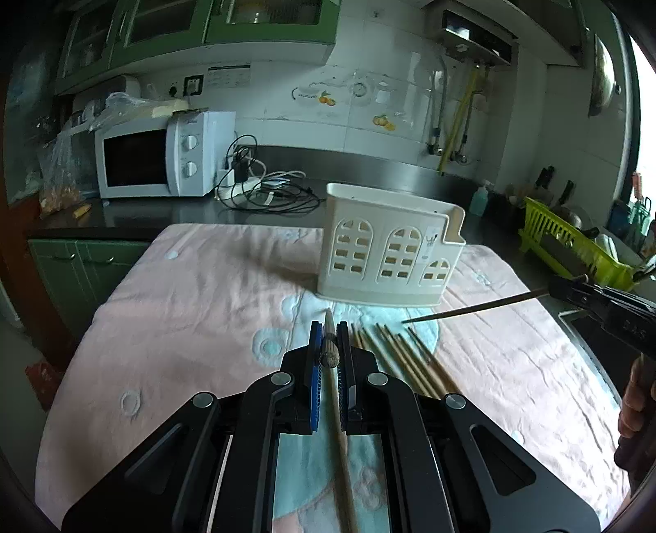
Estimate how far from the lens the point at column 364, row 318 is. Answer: Approx. 31.7 centimetres.
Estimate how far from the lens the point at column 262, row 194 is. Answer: Approx. 71.1 centimetres.
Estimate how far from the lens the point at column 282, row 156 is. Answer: Approx. 91.1 centimetres.
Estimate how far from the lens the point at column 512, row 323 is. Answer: Approx. 33.6 centimetres.
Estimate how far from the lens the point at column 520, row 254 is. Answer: Approx. 66.3 centimetres.
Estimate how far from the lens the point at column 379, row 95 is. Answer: Approx. 82.3 centimetres.
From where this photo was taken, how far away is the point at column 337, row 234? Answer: Approx. 29.8 centimetres.
